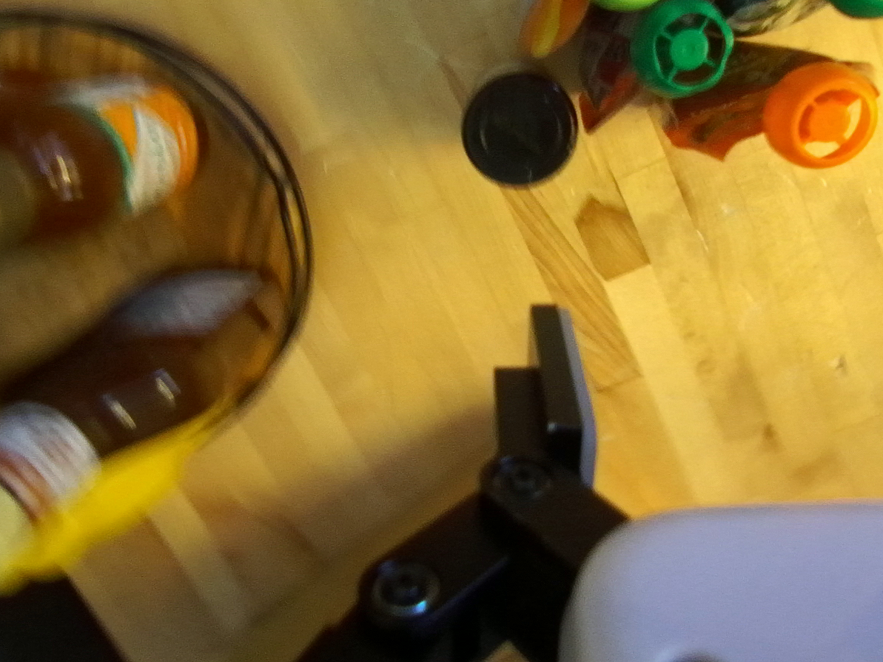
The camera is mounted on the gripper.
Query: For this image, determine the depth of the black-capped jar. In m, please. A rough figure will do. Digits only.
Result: 0.29
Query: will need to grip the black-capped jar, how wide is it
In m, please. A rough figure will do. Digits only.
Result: 0.04
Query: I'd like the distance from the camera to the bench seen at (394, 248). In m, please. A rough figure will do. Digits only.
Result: 0.42
